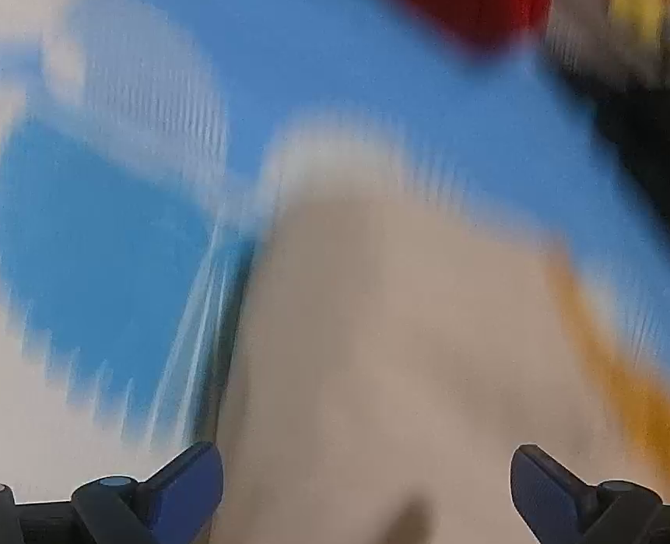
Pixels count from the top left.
1. Taking 0.2 meters as the threshold, is the spot at x=160, y=287 beyond it from the camera?
1: No
2: Yes
2: Yes
2. Camera-to-spot at x=531, y=50 range?
1: 1.530 meters
2: 0.880 meters
3: 4.627 meters
4: 2.661 meters
2: 0.880 meters
3. What is the depth value of the spot at x=166, y=370?
1: 0.149 meters
2: 0.088 meters
3: 0.052 meters
4: 0.251 meters
4: 0.251 meters
